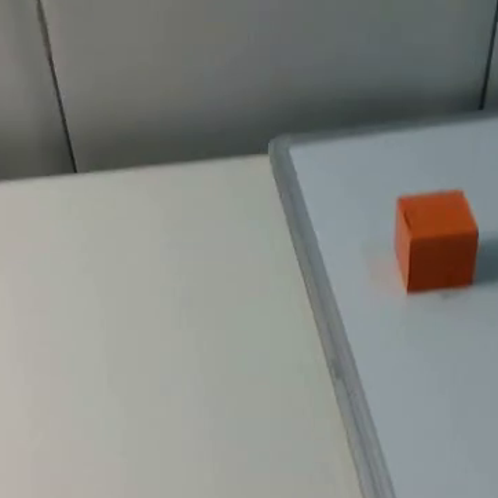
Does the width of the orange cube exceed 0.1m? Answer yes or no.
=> no
